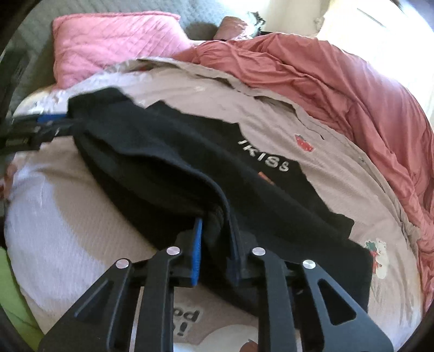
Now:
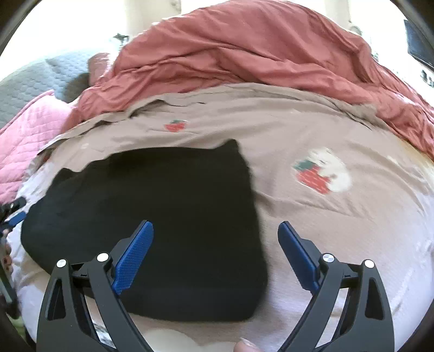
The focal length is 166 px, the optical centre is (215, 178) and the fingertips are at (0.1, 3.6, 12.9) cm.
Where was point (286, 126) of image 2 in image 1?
[370, 206]
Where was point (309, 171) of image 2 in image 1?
[372, 252]
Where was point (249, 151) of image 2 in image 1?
[347, 209]
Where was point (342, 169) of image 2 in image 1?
[386, 265]
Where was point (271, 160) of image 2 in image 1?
[358, 228]
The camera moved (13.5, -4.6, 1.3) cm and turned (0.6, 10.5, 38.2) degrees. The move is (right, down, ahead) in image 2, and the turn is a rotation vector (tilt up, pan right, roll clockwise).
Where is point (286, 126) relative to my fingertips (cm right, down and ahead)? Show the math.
In image 1: (370, 206)
Lens distortion: too large to triangulate
Depth by eye ≈ 30.1 cm
Right of the camera ≈ 14.2 cm
Down from the camera ≈ -10.5 cm
Offset = (right, down, depth) - fingertips = (14.2, -10.5, 30.1) - (0.1, 3.6, 12.9) = (14.1, -14.1, 17.2) cm
Between the fingers? no
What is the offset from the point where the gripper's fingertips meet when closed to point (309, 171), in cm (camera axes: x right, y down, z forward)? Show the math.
In image 1: (372, 252)
Lens distortion: too large to triangulate
Depth by eye ≈ 21.0 cm
Right of the camera ≈ 13.3 cm
Down from the camera ≈ -1.0 cm
Offset = (right, down, depth) - fingertips = (13.3, -1.0, 21.0) - (0.1, 3.6, 12.9) = (13.2, -4.6, 8.1) cm
Between the fingers? no
